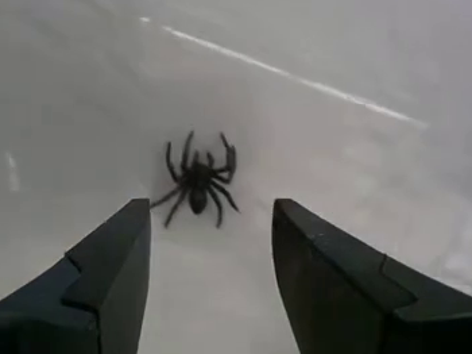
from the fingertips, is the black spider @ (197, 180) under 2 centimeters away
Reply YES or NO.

NO

